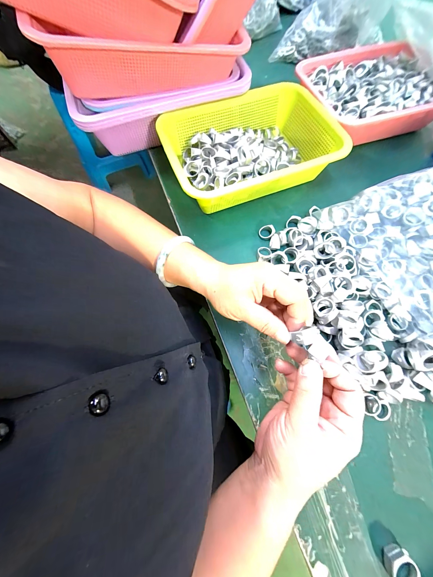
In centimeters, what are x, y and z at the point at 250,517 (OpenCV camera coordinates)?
(2.6, 18.0, 17.8)

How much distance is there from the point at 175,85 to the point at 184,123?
0.06 m

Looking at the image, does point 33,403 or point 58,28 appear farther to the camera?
point 58,28

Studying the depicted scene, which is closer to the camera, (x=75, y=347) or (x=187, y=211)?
(x=75, y=347)

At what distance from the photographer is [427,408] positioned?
0.27 m

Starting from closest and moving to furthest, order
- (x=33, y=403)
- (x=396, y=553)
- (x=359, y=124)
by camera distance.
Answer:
(x=33, y=403) < (x=396, y=553) < (x=359, y=124)

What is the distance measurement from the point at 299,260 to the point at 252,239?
8.6 cm

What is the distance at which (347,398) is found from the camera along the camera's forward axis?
183 millimetres

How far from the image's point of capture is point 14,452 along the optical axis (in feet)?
0.32

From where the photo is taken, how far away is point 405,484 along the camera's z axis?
0.794ft

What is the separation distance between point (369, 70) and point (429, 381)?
538mm

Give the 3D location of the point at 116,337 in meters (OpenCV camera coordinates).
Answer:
(-0.068, 0.032, 0.146)

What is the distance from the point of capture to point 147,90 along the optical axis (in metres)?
0.34

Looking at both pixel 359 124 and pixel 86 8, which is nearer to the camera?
pixel 86 8

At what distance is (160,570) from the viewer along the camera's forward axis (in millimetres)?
125

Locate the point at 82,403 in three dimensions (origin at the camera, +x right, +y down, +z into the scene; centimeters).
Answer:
(-6.9, 5.8, 11.2)

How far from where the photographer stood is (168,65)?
1.009ft

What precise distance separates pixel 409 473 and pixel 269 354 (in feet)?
0.61

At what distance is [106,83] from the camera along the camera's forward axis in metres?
0.30

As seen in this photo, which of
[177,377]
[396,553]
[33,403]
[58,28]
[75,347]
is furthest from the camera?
[58,28]

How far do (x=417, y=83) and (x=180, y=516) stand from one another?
2.239 feet

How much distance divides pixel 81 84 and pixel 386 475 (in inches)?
24.74

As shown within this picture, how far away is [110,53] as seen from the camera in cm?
26.7
